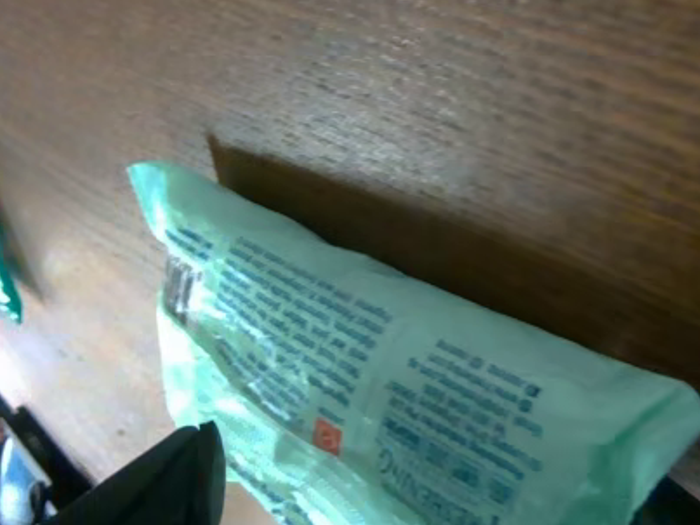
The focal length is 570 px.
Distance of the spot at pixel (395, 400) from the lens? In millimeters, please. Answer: 83 millimeters.
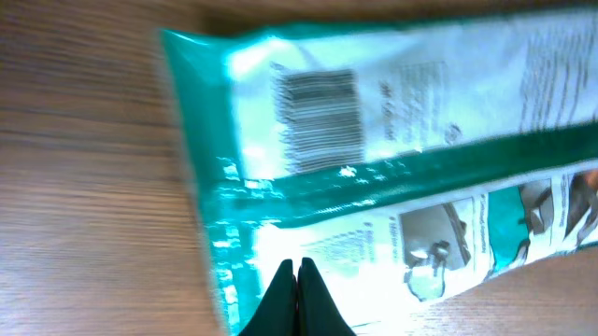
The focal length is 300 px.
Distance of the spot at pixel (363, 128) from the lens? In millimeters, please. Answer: 118 millimeters.
